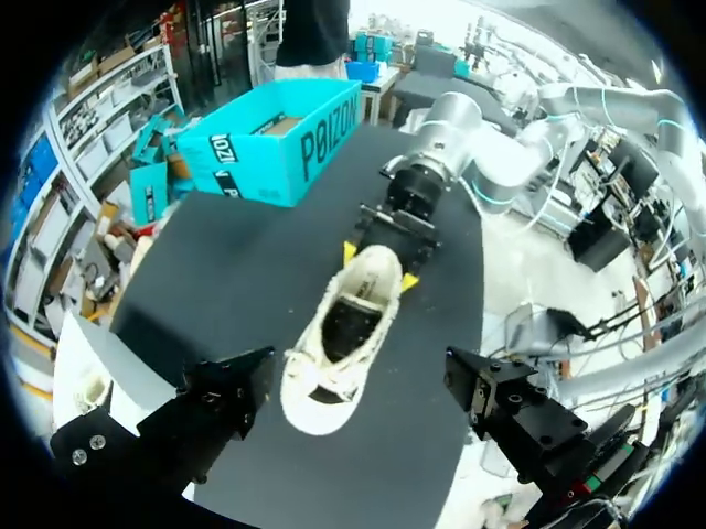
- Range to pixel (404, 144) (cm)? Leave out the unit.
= 59.2
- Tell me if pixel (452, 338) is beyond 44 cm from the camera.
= no
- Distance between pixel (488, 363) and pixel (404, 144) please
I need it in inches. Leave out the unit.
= 25.8
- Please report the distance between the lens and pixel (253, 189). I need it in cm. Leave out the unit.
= 38.6
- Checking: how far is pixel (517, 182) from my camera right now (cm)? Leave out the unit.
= 32.9
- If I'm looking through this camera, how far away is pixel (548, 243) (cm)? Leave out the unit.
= 153.6
